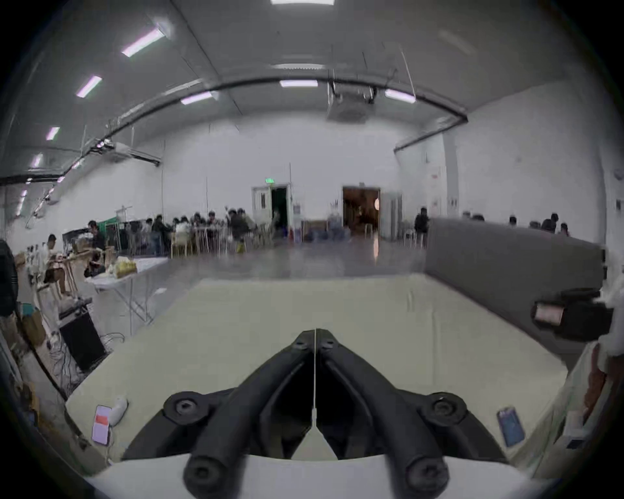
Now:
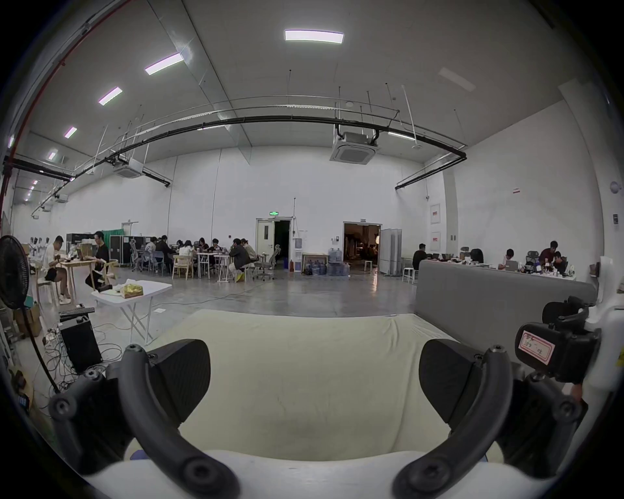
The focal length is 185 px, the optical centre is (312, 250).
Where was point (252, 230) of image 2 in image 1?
[248, 200]
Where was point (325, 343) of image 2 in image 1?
[337, 305]
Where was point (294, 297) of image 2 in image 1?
[297, 264]
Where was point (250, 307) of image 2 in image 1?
[253, 275]
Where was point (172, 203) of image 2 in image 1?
[164, 182]
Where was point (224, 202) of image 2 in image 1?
[217, 174]
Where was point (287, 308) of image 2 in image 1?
[291, 275]
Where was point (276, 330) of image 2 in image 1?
[282, 295]
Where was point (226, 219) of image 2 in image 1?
[221, 191]
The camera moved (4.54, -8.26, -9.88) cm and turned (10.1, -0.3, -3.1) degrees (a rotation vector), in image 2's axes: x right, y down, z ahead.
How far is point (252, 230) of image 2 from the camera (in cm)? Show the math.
Match in image 1: (248, 200)
Lens distortion: small
Without the rotation = (248, 200) rotated by (-10.1, 0.3, 3.1) degrees = (253, 231)
Disparity in x = 253 - 252 = 1 px, too small to triangulate
Depth ≈ 714.5 cm
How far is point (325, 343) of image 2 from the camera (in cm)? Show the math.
Match in image 1: (337, 305)
Lens distortion: too large to triangulate
Depth ≈ 108.0 cm
